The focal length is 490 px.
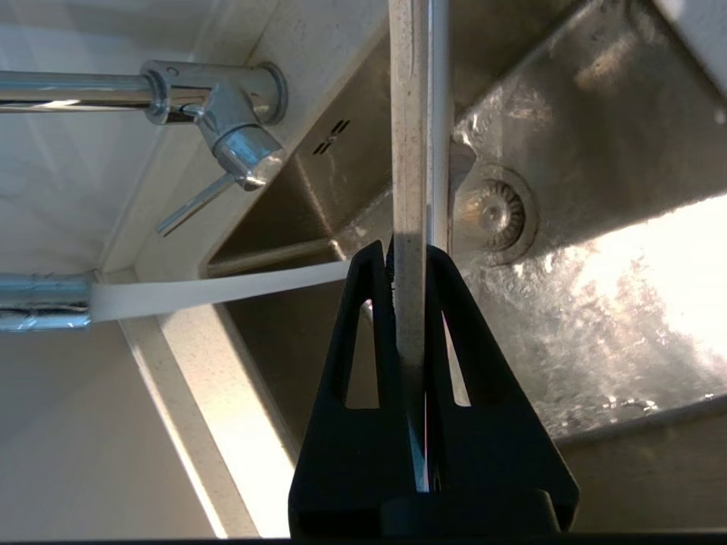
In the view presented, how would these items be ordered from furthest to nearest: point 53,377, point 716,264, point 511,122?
point 53,377 > point 511,122 > point 716,264

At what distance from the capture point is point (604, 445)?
0.496 metres

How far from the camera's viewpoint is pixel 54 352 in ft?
2.193

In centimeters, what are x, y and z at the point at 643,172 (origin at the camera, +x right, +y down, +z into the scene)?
(24.7, -8.8, 42.8)

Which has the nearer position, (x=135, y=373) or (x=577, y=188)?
(x=577, y=188)

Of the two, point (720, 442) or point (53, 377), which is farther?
point (53, 377)

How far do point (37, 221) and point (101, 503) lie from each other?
0.378 metres

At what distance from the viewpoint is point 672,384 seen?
452mm

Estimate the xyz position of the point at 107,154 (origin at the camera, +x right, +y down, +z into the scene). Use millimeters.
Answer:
(-252, -116, 468)

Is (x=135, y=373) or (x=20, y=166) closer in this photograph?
(x=20, y=166)

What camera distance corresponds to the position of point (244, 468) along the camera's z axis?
678mm

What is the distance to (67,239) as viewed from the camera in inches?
22.30

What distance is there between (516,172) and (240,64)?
29.9 centimetres

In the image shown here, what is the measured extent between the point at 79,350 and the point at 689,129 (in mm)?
770

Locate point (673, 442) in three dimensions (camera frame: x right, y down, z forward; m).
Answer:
(0.287, 0.157, 0.448)

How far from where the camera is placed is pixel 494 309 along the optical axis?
0.590 m

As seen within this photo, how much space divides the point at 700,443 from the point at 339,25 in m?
0.479

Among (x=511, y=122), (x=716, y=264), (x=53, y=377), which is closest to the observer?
(x=716, y=264)

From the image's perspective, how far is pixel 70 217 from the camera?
53.2 cm

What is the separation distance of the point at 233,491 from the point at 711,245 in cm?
66.5

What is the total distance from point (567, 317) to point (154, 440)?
1.915ft

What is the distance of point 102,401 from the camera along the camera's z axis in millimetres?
677

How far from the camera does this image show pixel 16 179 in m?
0.439
